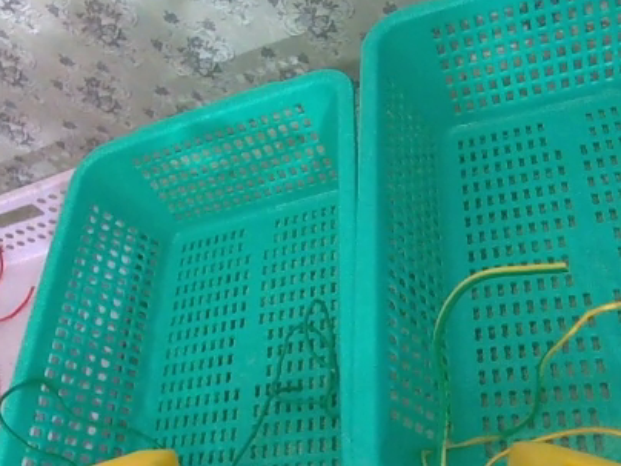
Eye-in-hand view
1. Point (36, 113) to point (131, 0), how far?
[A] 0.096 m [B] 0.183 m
[B] 0.183 m
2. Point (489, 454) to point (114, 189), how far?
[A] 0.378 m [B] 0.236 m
[A] 0.378 m
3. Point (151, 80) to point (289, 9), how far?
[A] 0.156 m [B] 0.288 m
[A] 0.156 m
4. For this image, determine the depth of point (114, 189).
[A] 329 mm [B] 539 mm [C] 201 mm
[B] 539 mm
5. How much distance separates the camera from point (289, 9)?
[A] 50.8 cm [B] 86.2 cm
[A] 50.8 cm
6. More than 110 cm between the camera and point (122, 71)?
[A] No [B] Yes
[A] No
